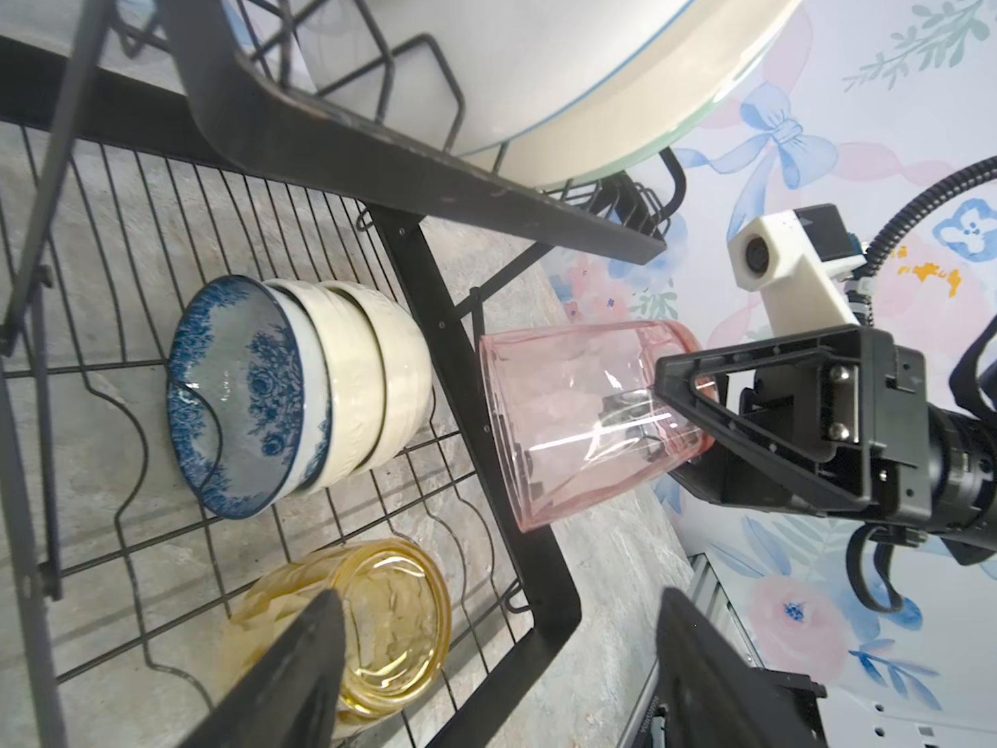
To drag the blue-and-white patterned bowl at (247, 367) toward the centre of the photo, which way should it be pulled, left or right?
a. left
b. right
-> b.
Within the frame, could more equal-width items be lined up side by side to the right of the dish rack at (125, 189) than to its left?
a. yes
b. no
-> a.
